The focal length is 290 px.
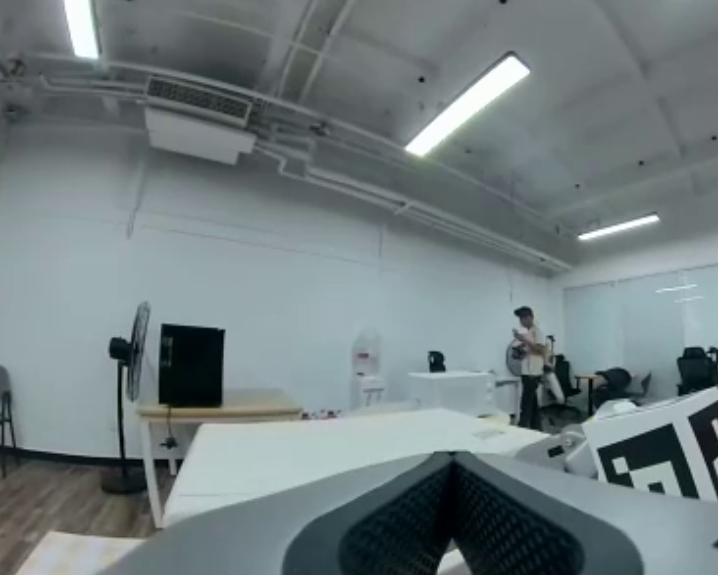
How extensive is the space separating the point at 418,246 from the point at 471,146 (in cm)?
148.0

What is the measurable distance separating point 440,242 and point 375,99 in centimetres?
201.7

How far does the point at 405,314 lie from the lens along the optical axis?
3.563 meters

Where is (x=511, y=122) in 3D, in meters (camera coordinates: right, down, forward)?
(1.622, -1.940, 2.844)

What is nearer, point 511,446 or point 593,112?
point 511,446

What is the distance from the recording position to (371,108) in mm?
2997

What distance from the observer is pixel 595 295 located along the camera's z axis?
407.1cm

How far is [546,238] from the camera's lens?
454.3 centimetres

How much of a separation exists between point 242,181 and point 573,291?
5460mm

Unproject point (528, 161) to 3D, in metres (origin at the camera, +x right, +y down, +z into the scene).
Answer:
(2.218, -1.785, 3.434)

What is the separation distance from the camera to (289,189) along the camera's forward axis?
3.335m

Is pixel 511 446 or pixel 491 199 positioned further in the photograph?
pixel 491 199

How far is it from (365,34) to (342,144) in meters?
1.065

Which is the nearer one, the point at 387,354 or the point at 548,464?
the point at 548,464

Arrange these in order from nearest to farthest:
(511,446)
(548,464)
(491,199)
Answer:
(548,464) → (511,446) → (491,199)

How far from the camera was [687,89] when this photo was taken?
149.0 cm

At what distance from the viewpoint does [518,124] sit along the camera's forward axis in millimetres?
2846

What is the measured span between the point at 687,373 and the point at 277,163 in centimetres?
581.7

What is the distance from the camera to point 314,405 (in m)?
3.003

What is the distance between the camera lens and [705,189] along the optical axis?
2457 mm

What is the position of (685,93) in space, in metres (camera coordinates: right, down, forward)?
(3.126, -2.158, 1.538)

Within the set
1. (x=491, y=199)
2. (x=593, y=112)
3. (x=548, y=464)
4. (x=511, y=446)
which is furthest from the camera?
(x=491, y=199)

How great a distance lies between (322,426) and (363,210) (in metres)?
3.418
